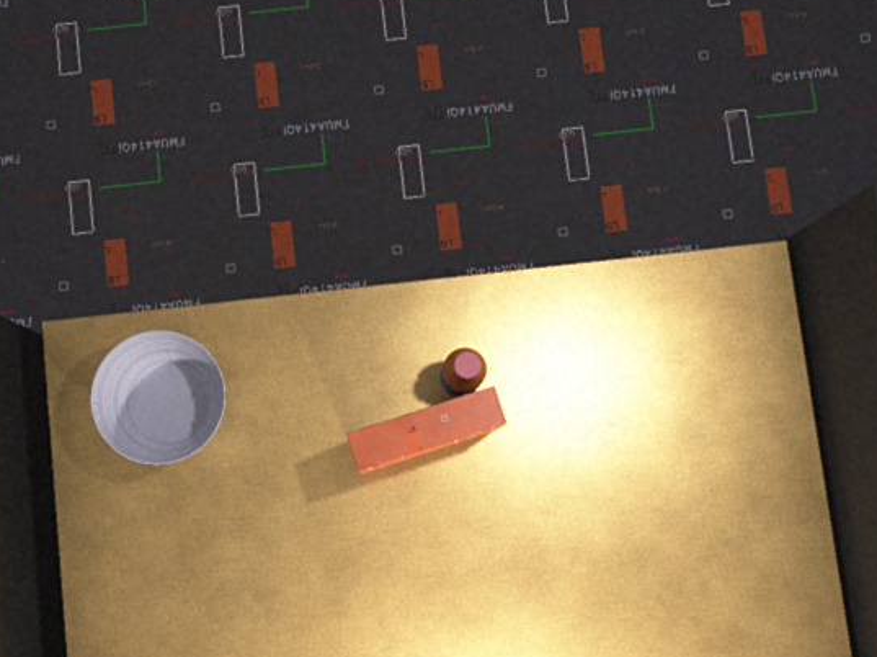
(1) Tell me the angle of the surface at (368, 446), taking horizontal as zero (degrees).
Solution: 0
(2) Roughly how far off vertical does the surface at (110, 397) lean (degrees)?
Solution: 23
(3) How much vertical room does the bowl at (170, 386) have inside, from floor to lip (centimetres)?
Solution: 7.1
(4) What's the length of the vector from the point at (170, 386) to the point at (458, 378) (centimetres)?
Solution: 36.6
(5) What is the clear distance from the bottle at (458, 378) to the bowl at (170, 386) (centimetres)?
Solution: 25.8
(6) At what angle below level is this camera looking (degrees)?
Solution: 80
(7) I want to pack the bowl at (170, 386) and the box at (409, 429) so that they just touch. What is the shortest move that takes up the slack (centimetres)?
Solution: 15.0
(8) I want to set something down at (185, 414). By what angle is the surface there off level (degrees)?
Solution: 0
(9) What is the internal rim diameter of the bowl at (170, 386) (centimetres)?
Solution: 15.7
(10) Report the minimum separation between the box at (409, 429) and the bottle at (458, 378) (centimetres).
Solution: 0.6
